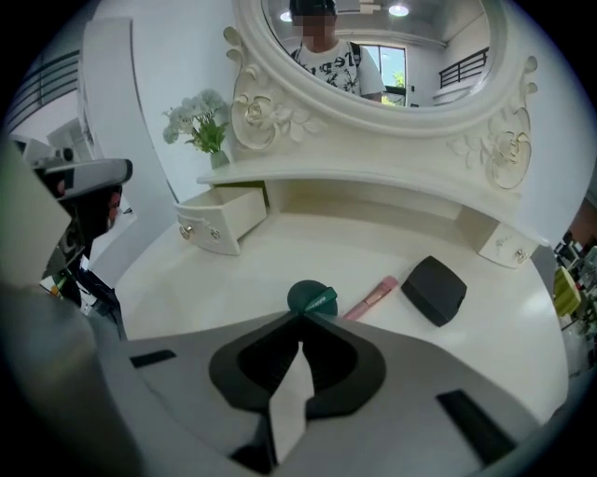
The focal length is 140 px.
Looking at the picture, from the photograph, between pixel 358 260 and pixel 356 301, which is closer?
pixel 356 301

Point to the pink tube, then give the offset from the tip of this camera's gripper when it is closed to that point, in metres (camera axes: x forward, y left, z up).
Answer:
(371, 298), offset (0.020, -0.078, -0.004)

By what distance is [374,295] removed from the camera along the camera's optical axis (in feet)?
0.417

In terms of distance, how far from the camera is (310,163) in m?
0.208

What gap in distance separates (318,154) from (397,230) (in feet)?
0.683

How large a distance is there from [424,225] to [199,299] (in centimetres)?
38.2

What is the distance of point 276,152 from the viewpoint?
0.924ft

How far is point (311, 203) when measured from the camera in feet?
0.955

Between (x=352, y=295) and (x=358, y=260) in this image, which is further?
(x=358, y=260)

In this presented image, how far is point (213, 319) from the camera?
0.433 feet

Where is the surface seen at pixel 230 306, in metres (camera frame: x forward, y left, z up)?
(0.144, 0.079, -0.074)

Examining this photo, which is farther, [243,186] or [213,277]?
[243,186]

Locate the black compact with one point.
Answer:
[433,288]

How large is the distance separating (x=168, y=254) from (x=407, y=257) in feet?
1.377

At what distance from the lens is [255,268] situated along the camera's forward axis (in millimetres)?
180

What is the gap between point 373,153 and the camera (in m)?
0.217

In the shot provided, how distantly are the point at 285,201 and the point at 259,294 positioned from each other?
0.198m

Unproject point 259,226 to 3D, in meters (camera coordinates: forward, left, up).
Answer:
(0.248, 0.073, 0.027)

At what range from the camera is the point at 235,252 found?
196mm
